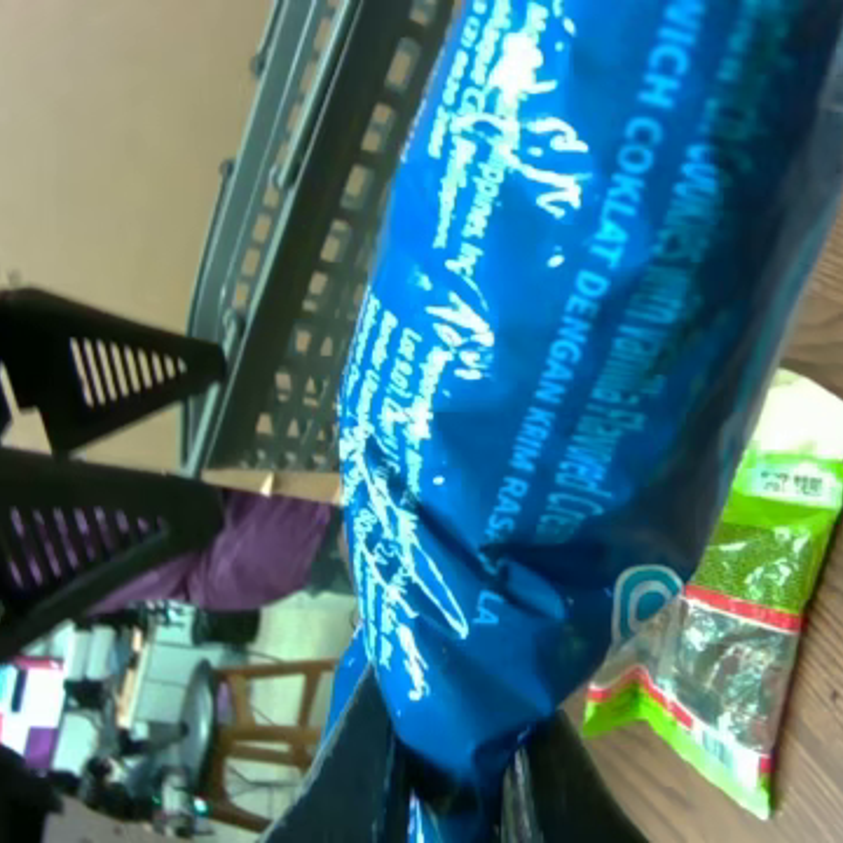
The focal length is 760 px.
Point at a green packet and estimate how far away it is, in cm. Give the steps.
Position in the image: (691, 677)
Edges: (679, 753), (749, 454)
Apparent span = sqrt((749 - 679)^2 + (753 - 454)^2) = 307 px
Actual span ≈ 18.0 cm
Distance from the camera = focal length * actual span / apparent span = 760 * 18.0 / 307 = 44.6 cm
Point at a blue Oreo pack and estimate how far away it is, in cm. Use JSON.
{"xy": [640, 127], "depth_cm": 5.5}
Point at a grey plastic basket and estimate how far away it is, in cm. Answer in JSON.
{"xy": [350, 50], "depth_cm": 44.8}
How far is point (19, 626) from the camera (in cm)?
20.3
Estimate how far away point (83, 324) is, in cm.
28.1
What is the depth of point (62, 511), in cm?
19.7
